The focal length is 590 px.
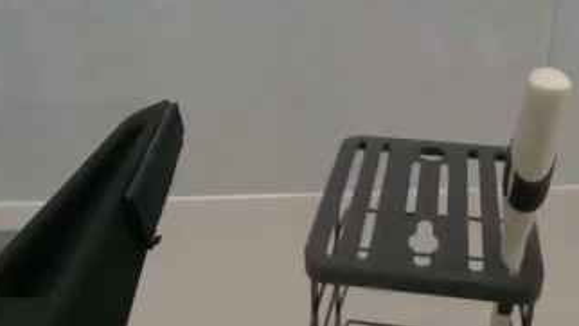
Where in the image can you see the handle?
[538,137]

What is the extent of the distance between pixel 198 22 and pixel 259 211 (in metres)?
0.235

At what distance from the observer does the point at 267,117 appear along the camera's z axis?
0.740 m

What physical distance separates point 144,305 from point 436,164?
35.0 cm

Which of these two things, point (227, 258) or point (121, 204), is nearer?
point (121, 204)

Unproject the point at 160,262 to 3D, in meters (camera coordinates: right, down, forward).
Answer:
(-0.133, 0.105, 0.637)

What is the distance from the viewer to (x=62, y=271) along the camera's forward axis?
0.089 m

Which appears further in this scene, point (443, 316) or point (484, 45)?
point (484, 45)

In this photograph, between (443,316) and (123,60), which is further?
(123,60)

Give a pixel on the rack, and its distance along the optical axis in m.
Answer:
(416, 211), 0.292 m

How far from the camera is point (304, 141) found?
752 millimetres

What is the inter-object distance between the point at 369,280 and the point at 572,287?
0.396 m

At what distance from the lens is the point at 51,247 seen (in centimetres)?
9.3

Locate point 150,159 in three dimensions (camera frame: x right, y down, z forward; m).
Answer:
(-0.026, -0.001, 0.114)

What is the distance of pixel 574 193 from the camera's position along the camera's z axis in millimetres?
742

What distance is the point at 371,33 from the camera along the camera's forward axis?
0.703 m

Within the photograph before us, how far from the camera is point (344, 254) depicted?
0.265 meters

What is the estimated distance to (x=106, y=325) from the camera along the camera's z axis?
95 millimetres

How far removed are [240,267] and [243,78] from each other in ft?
0.770
